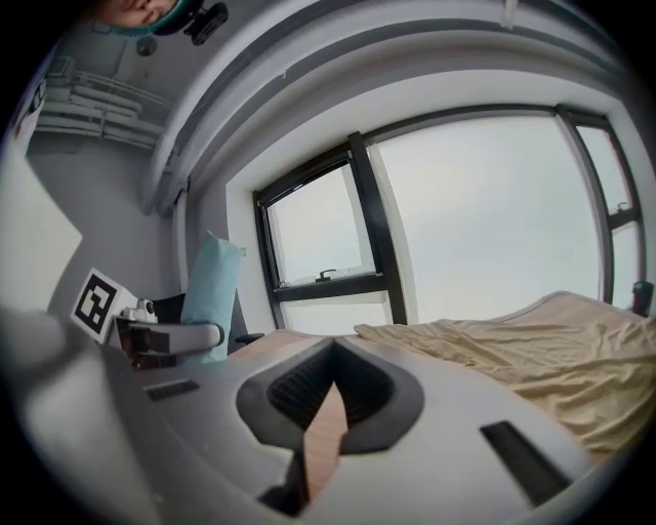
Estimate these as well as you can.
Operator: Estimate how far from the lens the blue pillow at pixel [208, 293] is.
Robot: roughly 15.1 centimeters
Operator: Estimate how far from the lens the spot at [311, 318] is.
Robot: roughly 111.1 centimeters
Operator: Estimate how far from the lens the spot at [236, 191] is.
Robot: roughly 105.4 centimeters
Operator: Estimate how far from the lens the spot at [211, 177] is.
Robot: roughly 110.3 centimeters
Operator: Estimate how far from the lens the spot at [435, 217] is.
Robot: roughly 74.5 centimeters
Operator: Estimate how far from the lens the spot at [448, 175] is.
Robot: roughly 68.6 centimeters
